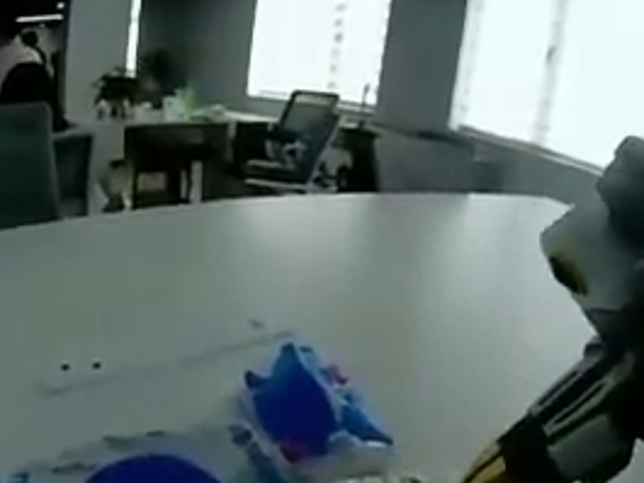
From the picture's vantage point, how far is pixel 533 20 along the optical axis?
2.31m

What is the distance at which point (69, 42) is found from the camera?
4.33 metres

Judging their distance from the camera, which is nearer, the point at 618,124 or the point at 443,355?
the point at 443,355

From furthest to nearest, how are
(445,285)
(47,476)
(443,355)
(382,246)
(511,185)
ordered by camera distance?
(511,185) → (382,246) → (445,285) → (443,355) → (47,476)

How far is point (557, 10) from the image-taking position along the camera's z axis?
7.164 feet

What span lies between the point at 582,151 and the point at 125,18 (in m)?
4.42

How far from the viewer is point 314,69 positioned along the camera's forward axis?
3756 mm

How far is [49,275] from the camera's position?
70.9 centimetres

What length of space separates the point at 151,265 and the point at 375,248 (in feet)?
1.17

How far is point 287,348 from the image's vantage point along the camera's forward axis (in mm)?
488

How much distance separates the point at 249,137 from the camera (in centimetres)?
305.4

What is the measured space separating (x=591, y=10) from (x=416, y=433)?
2.38 m

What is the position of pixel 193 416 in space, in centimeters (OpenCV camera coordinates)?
(-11.7, 15.2, 43.1)

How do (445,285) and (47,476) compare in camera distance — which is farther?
(445,285)

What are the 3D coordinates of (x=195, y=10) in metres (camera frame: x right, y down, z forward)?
(-1.358, -2.532, 5.066)

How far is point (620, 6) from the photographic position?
1.90 metres

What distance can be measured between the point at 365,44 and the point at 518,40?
1.18m

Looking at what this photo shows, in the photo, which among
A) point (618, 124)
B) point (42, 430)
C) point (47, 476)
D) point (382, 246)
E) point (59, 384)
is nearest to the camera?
point (47, 476)

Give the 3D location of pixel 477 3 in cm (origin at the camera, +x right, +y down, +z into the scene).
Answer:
(81.4, -136.3, 256.7)

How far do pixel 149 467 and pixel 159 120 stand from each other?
3.08m

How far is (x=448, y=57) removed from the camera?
2.73m

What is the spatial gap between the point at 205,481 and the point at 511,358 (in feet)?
1.23

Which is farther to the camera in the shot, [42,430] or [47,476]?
[42,430]
